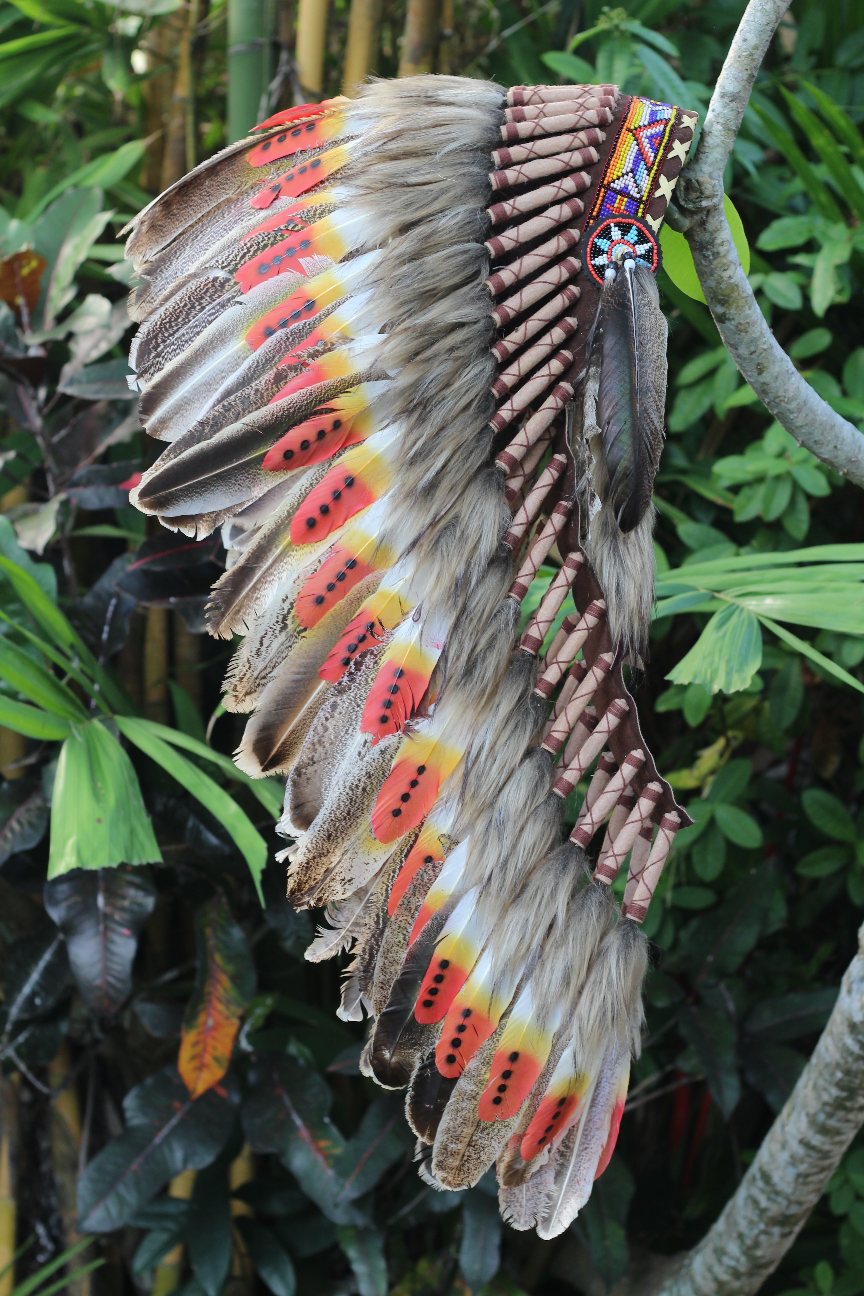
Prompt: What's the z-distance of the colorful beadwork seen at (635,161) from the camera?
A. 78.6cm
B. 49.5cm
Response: A

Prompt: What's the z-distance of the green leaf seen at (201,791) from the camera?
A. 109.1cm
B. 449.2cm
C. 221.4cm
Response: A

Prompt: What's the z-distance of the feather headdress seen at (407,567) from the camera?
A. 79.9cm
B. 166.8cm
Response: A

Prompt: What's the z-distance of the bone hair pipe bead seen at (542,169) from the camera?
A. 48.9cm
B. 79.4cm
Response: B

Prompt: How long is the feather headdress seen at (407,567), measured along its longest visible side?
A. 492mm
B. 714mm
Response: B

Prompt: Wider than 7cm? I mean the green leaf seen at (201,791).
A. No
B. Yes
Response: A

